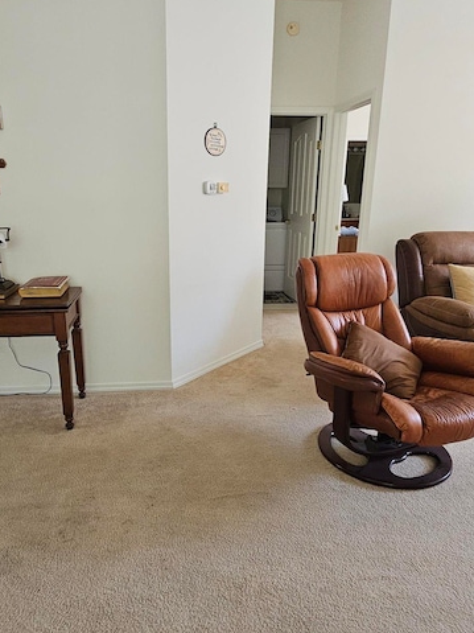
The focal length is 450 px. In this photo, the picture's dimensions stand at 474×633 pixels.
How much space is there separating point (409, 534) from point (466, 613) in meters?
0.35

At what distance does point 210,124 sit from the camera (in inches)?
117

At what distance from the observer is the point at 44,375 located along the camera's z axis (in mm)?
2891

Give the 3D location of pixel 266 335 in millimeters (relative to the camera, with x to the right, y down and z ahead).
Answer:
(246, 166, 4260)

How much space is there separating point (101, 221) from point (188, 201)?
1.88ft

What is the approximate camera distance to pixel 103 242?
2.76m

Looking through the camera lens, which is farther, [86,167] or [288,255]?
[288,255]

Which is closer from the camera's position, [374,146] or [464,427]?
[464,427]

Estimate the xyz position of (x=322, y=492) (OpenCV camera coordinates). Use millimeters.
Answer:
(377, 796, 2104)

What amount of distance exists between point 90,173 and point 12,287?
82 centimetres

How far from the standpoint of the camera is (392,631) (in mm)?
1479

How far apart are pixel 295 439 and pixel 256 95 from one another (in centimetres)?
243

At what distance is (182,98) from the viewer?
2719 millimetres

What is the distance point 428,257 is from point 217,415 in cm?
200

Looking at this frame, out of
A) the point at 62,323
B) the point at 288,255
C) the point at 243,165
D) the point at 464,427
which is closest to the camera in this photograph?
the point at 464,427

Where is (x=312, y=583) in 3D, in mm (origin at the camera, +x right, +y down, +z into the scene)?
(254, 936, 1627)

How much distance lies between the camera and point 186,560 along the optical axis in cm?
169

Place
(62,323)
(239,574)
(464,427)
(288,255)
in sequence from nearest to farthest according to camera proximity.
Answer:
(239,574) < (464,427) < (62,323) < (288,255)

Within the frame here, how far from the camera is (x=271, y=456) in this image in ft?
7.72

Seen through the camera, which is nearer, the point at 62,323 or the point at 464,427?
the point at 464,427

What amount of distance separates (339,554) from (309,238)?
3.78 metres

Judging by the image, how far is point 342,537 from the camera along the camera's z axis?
1.85m

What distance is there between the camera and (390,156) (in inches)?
150
